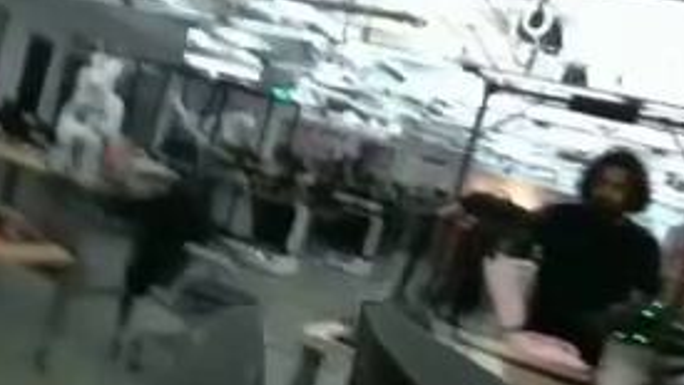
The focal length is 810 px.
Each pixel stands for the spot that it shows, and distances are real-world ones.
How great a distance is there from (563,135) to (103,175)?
2106 mm

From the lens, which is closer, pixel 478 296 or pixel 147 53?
pixel 478 296

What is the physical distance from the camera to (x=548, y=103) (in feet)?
10.81

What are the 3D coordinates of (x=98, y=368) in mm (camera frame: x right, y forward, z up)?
(-1268, 4036, -918)

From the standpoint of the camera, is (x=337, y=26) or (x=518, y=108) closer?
(x=518, y=108)

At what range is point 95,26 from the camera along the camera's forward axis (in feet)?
17.81

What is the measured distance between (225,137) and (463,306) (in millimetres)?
2918

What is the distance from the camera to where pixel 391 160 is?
214.53 inches

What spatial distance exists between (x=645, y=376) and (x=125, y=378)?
8.116 ft

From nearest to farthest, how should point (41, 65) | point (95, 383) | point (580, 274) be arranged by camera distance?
point (580, 274) < point (95, 383) < point (41, 65)

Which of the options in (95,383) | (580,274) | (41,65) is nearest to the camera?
(580,274)

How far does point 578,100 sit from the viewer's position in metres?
3.27

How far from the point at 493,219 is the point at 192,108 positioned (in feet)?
9.88

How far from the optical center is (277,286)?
531.1 centimetres

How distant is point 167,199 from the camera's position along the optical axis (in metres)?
4.22

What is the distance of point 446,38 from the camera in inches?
217.17

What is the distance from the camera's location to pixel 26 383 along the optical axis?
3574 mm

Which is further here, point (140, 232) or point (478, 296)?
point (140, 232)

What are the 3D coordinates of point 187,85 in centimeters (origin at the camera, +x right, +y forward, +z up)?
(-109.0, 555.4, 74.6)

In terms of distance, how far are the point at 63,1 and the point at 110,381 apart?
2766mm

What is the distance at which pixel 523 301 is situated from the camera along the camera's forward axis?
9.539ft

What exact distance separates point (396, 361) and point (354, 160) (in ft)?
17.63

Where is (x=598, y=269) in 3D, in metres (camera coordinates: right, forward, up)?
(0.860, 2.903, -0.266)
